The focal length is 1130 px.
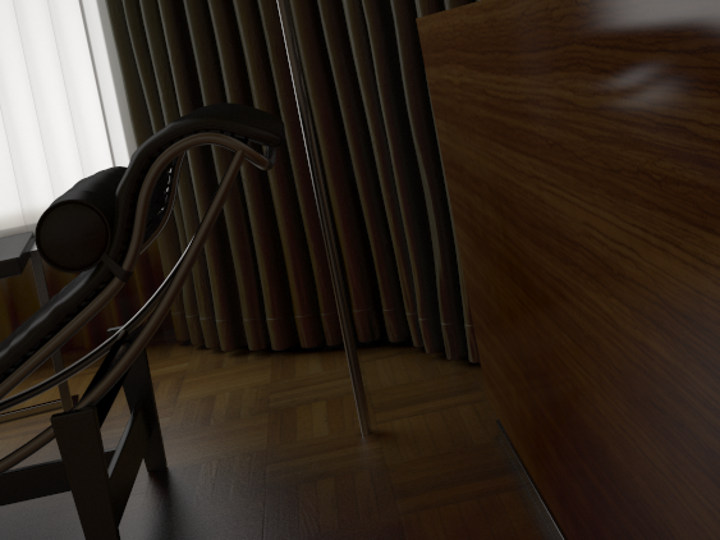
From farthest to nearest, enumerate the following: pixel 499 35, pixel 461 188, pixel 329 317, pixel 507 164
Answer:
pixel 329 317
pixel 461 188
pixel 507 164
pixel 499 35

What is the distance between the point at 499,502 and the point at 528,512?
80 mm

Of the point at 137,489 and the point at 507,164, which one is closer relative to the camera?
the point at 507,164

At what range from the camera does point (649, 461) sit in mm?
1140

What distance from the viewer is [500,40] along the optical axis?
1421 mm

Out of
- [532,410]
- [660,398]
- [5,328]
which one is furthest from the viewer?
[5,328]

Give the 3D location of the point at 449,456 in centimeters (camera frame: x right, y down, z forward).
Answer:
(19, 38, 240)

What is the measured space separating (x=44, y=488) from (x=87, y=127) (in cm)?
167

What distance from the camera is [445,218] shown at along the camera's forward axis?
115 inches

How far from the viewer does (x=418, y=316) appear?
10.1 ft

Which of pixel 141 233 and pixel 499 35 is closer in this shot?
pixel 499 35

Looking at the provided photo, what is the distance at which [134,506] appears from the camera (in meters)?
2.49

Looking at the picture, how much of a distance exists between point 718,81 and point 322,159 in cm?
252

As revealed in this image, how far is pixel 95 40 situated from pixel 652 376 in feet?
9.74

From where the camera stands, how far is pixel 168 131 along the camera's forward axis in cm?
197

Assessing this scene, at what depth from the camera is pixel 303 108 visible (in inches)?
97.4

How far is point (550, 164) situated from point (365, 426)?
4.68 feet

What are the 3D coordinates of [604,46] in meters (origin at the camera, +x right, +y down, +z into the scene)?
(0.21, -0.19, 0.96)

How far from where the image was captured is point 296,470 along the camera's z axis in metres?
2.50

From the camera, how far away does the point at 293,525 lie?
2227mm

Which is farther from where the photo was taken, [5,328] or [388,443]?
[5,328]

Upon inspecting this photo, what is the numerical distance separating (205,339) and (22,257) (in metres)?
0.88

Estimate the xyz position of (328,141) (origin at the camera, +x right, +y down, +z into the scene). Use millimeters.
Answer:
(-91, -362, 3177)
